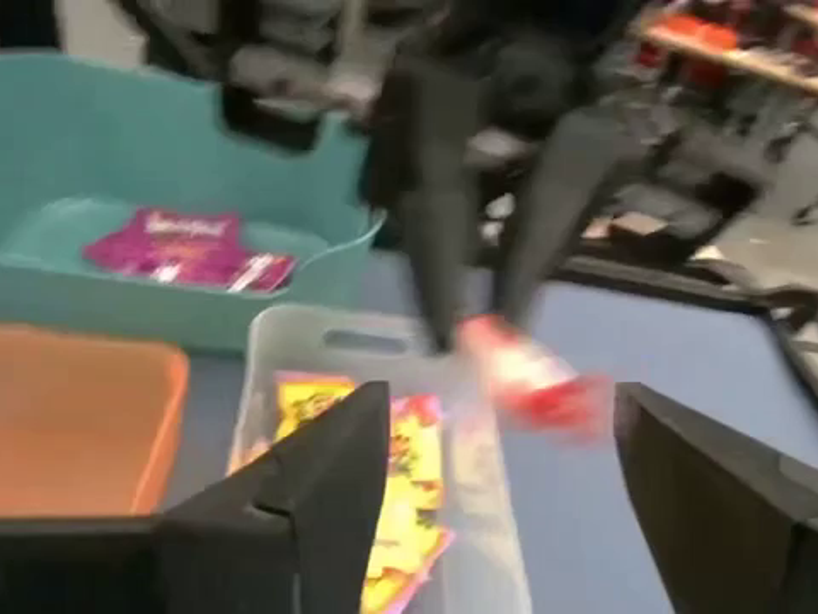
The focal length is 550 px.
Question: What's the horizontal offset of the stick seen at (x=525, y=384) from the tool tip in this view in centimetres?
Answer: Right by 0.4 centimeters.

